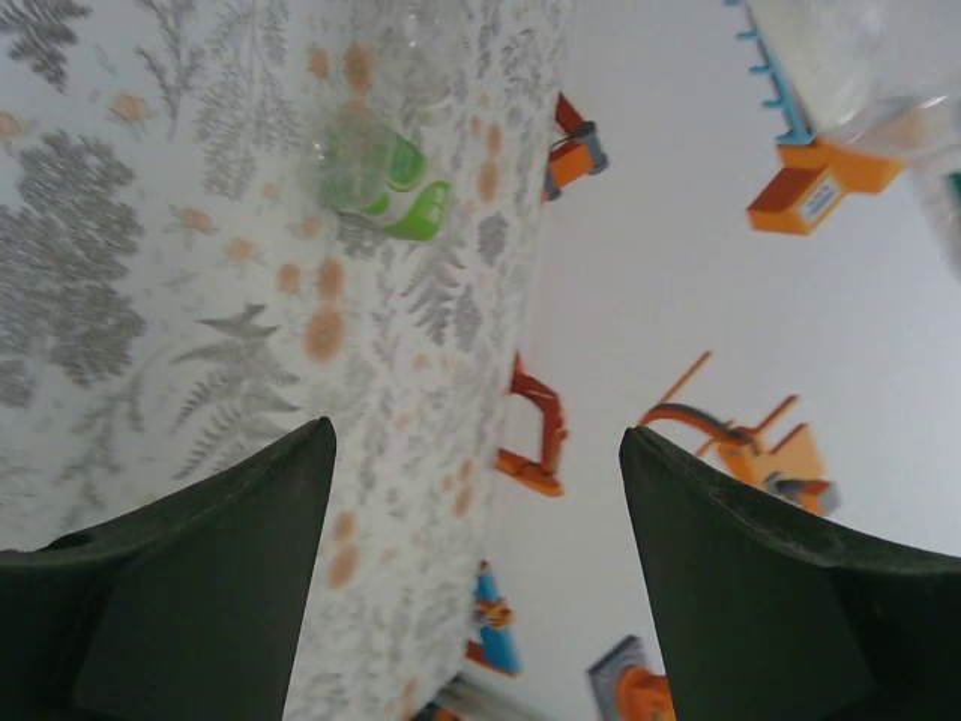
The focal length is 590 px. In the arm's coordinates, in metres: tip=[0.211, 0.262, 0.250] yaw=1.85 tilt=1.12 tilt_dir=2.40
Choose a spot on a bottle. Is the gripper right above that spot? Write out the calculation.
Bottle: pixel (365, 171)
Spot straight below the gripper: (9, 302)
Gap right in the image ≈ 0.191 m
Gap up in the image ≈ 0.045 m
Image right, in the arm's axes = (cos(yaw), sin(yaw)) = (cos(1.85), sin(1.85)) = (-0.276, 0.961)
Image up, in the arm's axes = (-sin(yaw), cos(yaw)) = (-0.961, -0.276)
Move = gap right × image right + gap up × image up = 0.191 × (-0.276, 0.961) + 0.045 × (-0.961, -0.276) = (-0.096, 0.171) m
Target = tip + move = (0.211, 0.262) + (-0.096, 0.171) = (0.115, 0.433) m
Distance to move = √((-0.096)² + 0.171²) = 0.196 m
Lined up (within 0.02 m)? 0.196 ≥ 0.02, so no
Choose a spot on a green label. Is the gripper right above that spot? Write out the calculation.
Green label: pixel (422, 221)
Spot straight below the gripper: (9, 302)
Gap right in the image ≈ 0.235 m
Gap up in the image ≈ 0.008 m
Image right, in the arm's axes = (cos(yaw), sin(yaw)) = (cos(1.85), sin(1.85)) = (-0.276, 0.961)
Image up, in the arm's axes = (-sin(yaw), cos(yaw)) = (-0.961, -0.276)
Move = gap right × image right + gap up × image up = 0.235 × (-0.276, 0.961) + 0.008 × (-0.961, -0.276) = (-0.073, 0.224) m
Target = tip + move = (0.211, 0.262) + (-0.073, 0.224) = (0.138, 0.486) m
Distance to move = √((-0.073)² + 0.224²) = 0.236 m
Lined up (within 0.02 m)? 0.236 ≥ 0.02, so no
